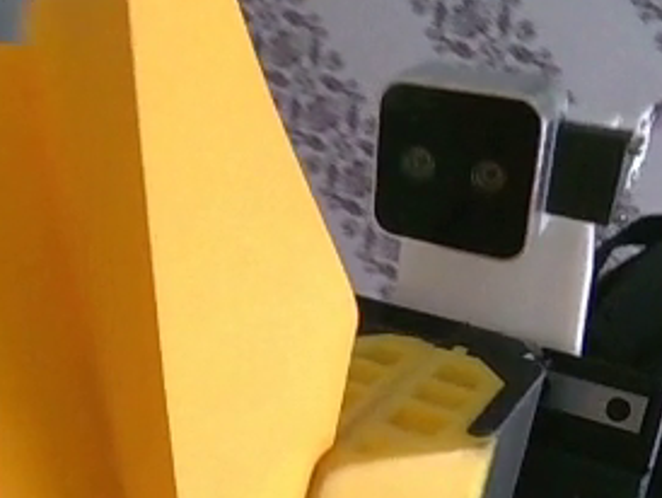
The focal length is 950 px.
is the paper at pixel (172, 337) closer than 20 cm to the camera yes
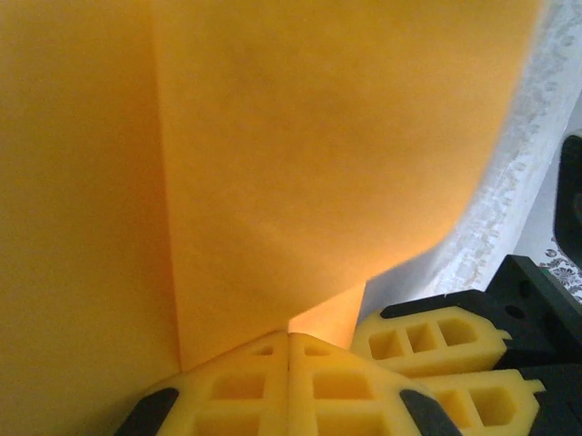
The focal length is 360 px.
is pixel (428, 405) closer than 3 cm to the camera no
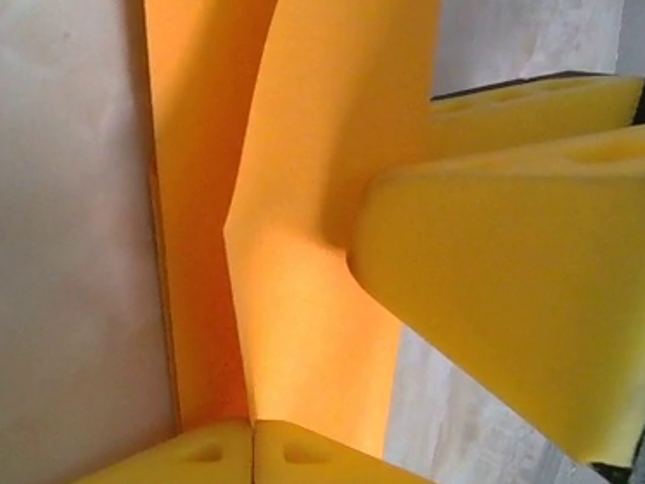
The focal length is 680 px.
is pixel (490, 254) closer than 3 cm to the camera no
